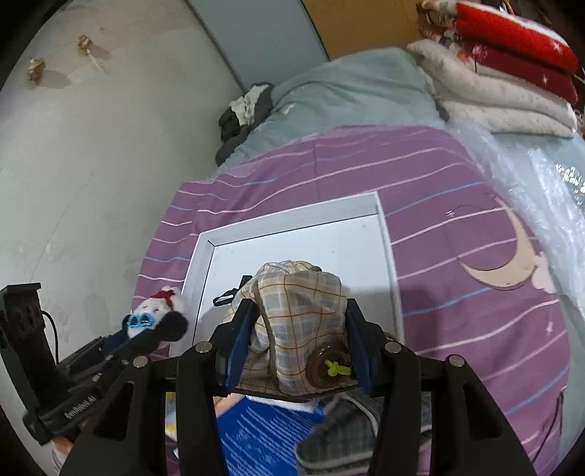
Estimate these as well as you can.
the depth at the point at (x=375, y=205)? ~26cm
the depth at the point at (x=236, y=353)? ~8cm
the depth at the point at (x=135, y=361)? ~6cm
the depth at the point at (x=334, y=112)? ~49cm
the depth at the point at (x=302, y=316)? ~9cm
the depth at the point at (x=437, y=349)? ~16cm
